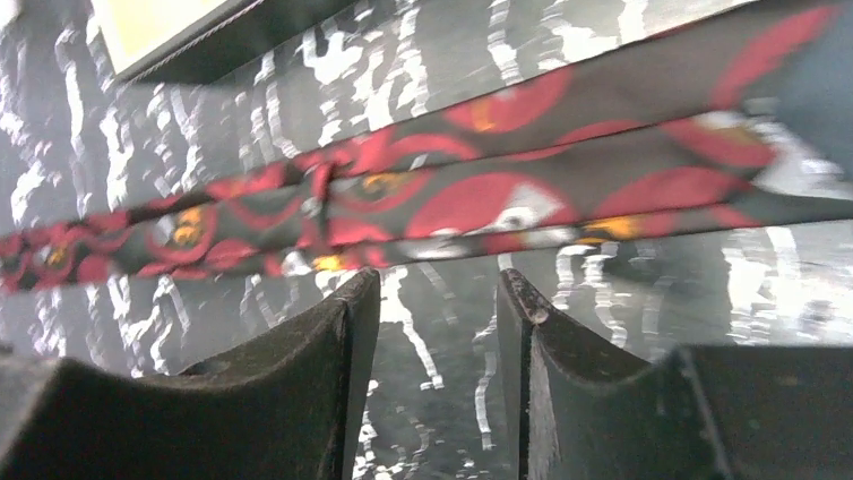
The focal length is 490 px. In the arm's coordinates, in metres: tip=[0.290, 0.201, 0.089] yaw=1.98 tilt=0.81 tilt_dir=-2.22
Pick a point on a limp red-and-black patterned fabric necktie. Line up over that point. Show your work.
Limp red-and-black patterned fabric necktie: at (655, 142)
Where the gripper would land: (515, 233)
Gap right in the picture ≈ 0.053 m
Gap up in the picture ≈ 0.039 m
Picture right, in the arm's axes = (cos(yaw), sin(yaw)) = (cos(1.98), sin(1.98)) = (-0.398, 0.917)
Picture up, in the arm's axes = (-sin(yaw), cos(yaw)) = (-0.917, -0.398)
Move = gap right × picture right + gap up × picture up = 0.053 × (-0.398, 0.917) + 0.039 × (-0.917, -0.398) = (-0.057, 0.033) m
New position = tip + move = (0.290, 0.201) + (-0.057, 0.033) = (0.233, 0.234) m
Distance to move = √((-0.057)² + 0.033²) = 0.066 m
Lined up before moving (within 0.02 m)? 0.066 ≥ 0.02, so no
